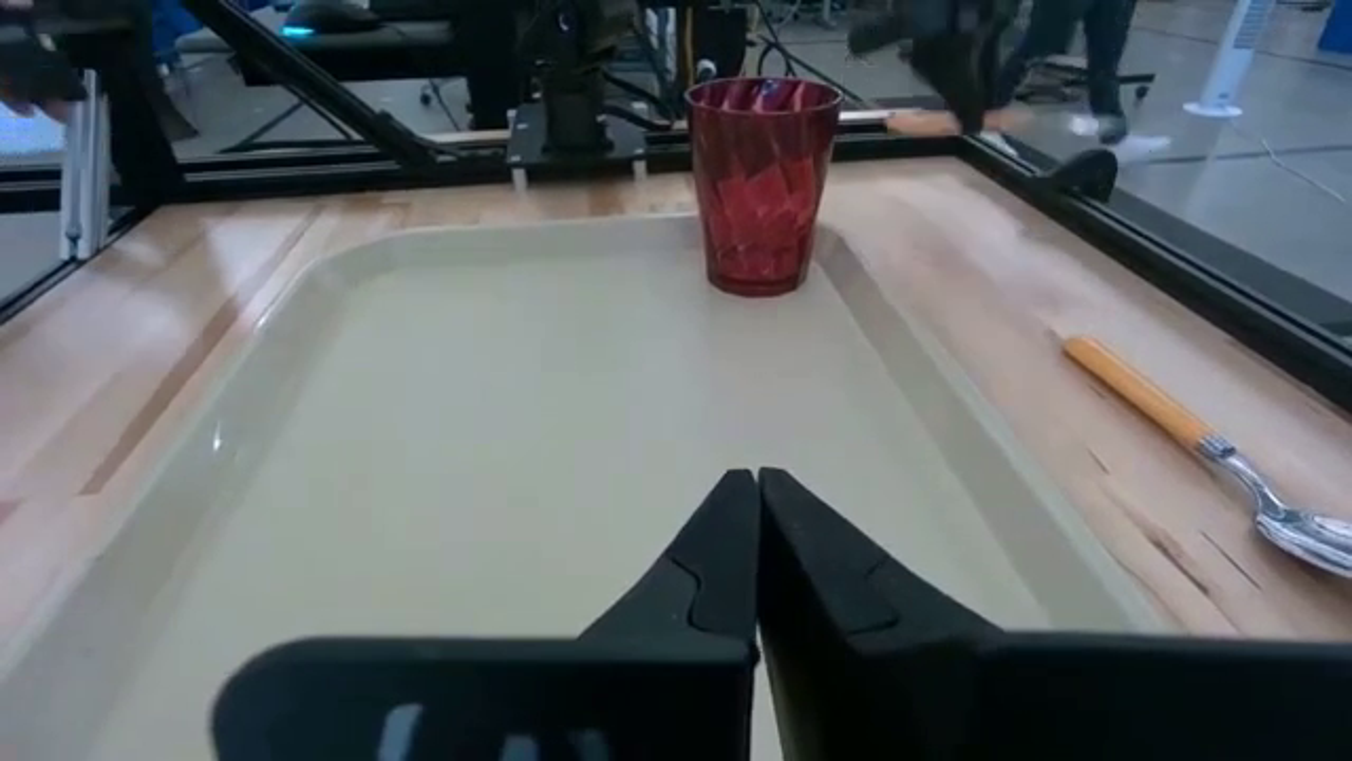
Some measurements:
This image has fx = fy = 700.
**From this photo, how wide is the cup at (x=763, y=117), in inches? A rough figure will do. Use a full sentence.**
The real width of the cup at (x=763, y=117) is roughly 3 inches.

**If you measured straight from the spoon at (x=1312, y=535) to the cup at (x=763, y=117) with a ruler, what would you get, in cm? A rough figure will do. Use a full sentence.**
The segment joining the spoon at (x=1312, y=535) and the cup at (x=763, y=117) has a length of 30 centimetres.

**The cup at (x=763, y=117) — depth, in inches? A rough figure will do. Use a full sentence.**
The range from the camera to the cup at (x=763, y=117) is 15 inches.

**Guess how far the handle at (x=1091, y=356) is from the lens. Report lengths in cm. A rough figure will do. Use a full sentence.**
The distance from the camera to the handle at (x=1091, y=356) is 36 centimetres.

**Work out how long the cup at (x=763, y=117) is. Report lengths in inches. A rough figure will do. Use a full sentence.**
The actual length of the cup at (x=763, y=117) is close to 5 inches.

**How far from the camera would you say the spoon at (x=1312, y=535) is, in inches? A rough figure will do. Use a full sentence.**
The camera sees the spoon at (x=1312, y=535) at a depth of 10 inches.

